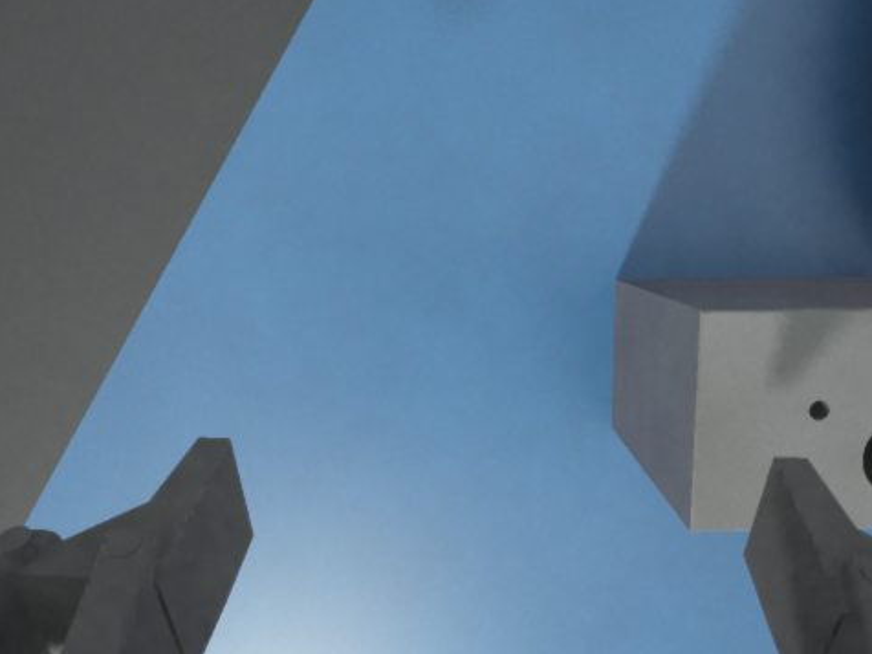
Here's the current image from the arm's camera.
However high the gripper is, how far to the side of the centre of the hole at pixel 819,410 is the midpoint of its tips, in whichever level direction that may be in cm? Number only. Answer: 7
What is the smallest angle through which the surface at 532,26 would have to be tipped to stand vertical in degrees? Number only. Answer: 90
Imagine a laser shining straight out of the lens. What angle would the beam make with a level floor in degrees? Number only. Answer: 81
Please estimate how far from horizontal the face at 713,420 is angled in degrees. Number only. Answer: 0
